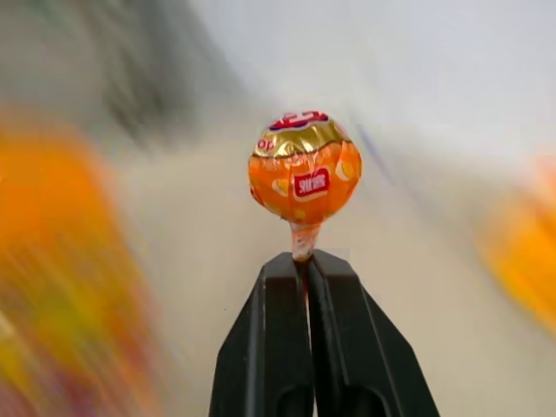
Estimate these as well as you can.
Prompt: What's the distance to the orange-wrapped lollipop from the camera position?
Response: Depth: 8.3 centimeters.

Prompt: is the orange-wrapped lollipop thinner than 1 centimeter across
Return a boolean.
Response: false

